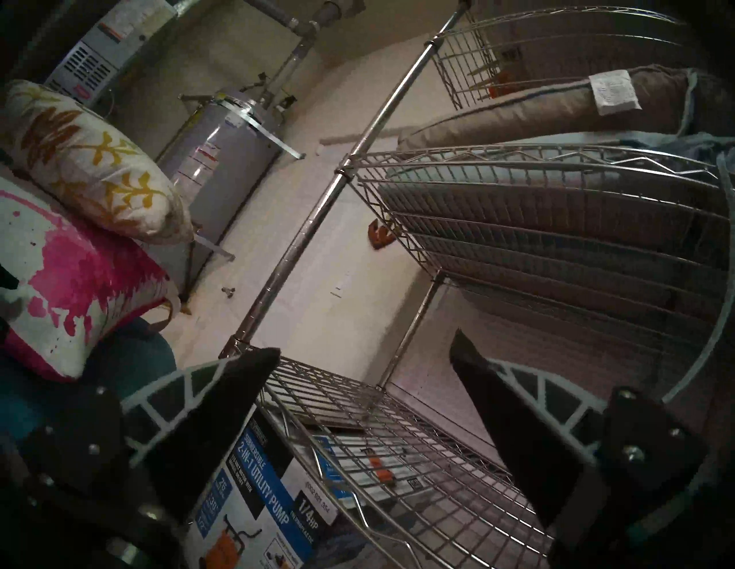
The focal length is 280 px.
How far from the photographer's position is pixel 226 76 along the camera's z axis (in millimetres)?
2058

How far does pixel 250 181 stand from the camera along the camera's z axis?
2023mm

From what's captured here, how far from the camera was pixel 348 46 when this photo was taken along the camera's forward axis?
2.267 metres

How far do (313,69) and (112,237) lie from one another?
298.5cm

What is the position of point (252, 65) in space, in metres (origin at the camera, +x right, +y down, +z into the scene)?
(-0.965, -1.856, 2.169)

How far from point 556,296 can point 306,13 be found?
2961 mm

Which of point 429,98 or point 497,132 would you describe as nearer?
point 497,132

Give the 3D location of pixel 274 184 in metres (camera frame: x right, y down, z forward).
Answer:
(-0.645, -0.684, 1.992)

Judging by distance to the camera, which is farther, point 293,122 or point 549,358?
point 293,122

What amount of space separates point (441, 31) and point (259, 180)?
1.922 metres

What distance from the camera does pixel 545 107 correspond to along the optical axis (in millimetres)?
320

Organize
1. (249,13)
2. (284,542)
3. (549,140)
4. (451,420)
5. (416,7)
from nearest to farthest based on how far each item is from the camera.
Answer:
(284,542) → (549,140) → (451,420) → (416,7) → (249,13)

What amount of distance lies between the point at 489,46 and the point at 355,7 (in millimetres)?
1941

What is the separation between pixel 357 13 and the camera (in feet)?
6.218

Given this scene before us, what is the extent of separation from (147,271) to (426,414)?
77.1 cm

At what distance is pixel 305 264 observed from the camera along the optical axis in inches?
52.97

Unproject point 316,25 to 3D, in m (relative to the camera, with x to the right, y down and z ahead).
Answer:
(-0.338, -1.835, 1.757)

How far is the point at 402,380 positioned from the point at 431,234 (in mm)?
524

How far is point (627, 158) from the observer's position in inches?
7.87

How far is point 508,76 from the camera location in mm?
741

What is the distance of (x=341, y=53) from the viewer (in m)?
2.370

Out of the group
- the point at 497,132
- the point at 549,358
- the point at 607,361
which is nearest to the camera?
the point at 497,132
